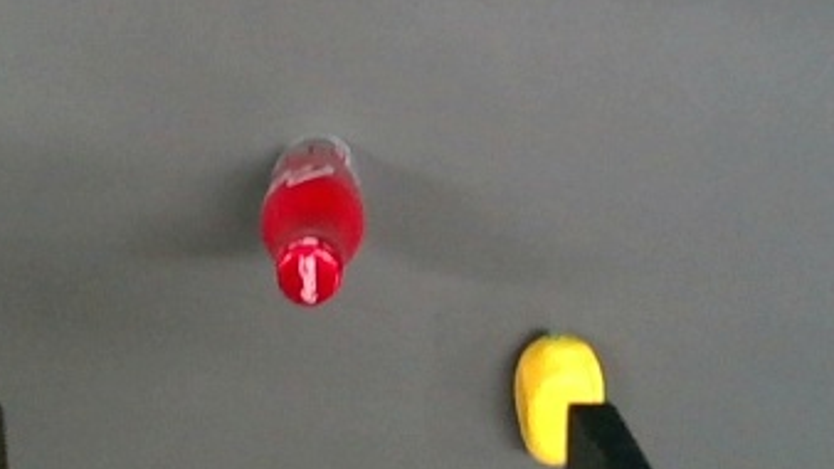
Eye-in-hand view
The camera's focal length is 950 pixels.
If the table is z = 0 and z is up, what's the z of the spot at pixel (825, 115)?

It's 0mm up.

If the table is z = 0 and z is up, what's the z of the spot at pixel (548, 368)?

It's 36mm up.

